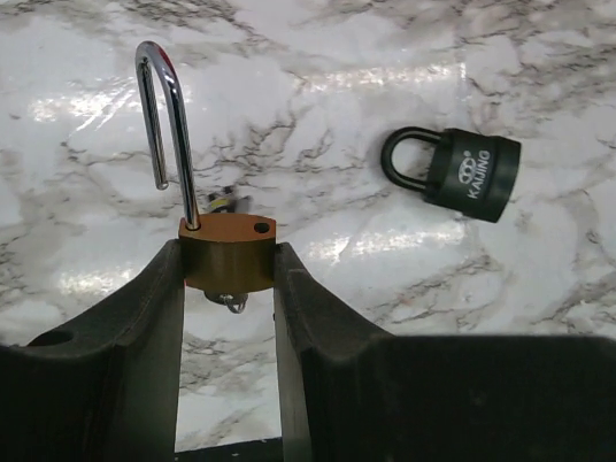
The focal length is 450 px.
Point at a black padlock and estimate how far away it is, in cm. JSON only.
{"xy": [474, 168], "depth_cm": 29.0}
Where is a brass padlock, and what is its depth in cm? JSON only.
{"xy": [229, 248], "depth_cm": 13.2}
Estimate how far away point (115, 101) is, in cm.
28.1
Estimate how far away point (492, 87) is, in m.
0.313
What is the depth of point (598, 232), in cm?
33.8
